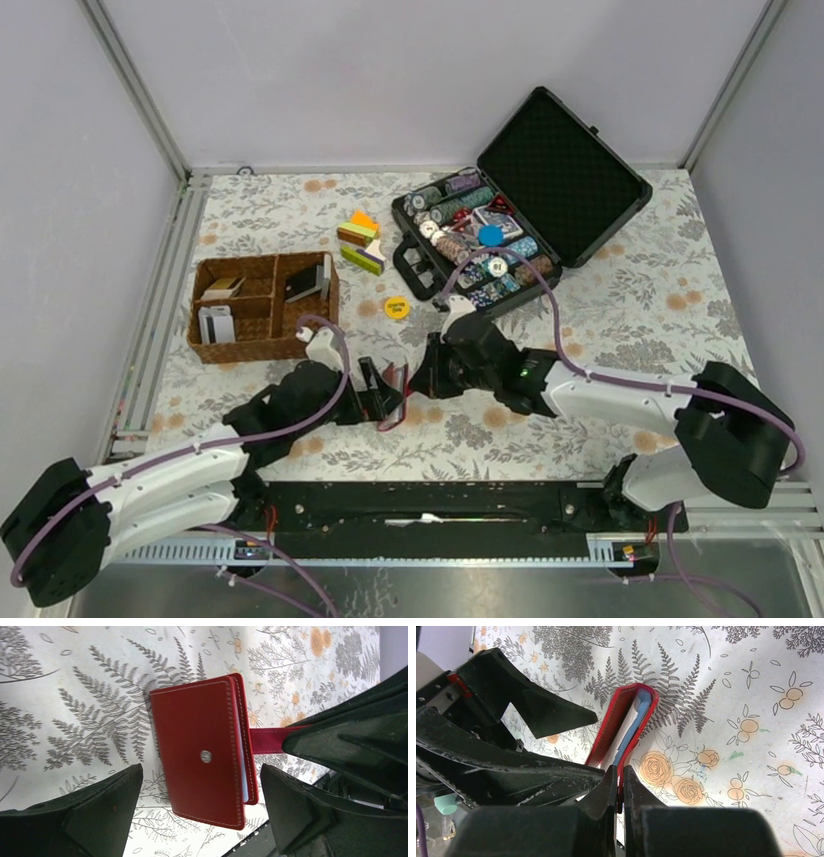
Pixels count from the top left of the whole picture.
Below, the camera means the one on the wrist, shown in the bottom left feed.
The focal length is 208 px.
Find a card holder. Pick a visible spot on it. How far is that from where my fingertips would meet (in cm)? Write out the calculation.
Where the fingertips would meet: pixel (202, 769), depth ~ 14.9 cm
Card holder: pixel (197, 756), depth ~ 15.2 cm
Forward = object depth - fingertip depth = 15.2 - 14.9 = 0.3 cm
Right of the fingertips ~ -0.3 cm
Down from the fingertips ~ -1.0 cm
Total distance = sqrt(forward**2 + right**2 + down**2) = sqrt(0.3**2 + (-0.3)**2 + (-1.0)**2) = 1.1 cm
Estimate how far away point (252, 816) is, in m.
0.263
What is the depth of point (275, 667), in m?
0.278
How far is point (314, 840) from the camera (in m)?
0.077
